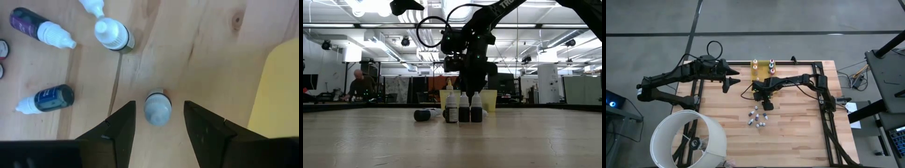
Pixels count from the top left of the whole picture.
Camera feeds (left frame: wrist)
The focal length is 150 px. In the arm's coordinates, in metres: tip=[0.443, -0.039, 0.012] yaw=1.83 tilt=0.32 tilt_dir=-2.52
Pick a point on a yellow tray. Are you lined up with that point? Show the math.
Yellow tray: at (279, 93)
Where the gripper would land: (163, 108)
Error right in the picture ~ 0.091 m
Error up in the picture ~ 0.010 m
Picture right, in the arm's axes = (cos(yaw), sin(yaw)) = (cos(1.83), sin(1.83)) = (-0.256, 0.967)
Picture up, in the arm's axes = (-sin(yaw), cos(yaw)) = (-0.967, -0.256)
Move = error right * picture right + error up * picture up = 0.091 * (-0.256, 0.967) + 0.010 * (-0.967, -0.256) = (-0.033, 0.085) m
New position = tip + move = (0.443, -0.039) + (-0.033, 0.085) = (0.410, 0.046) m
Length of the move = sqrt((-0.033)**2 + 0.085**2) = 0.091 m
Lined up (within 0.02 m)? 0.091 >= 0.02, so no
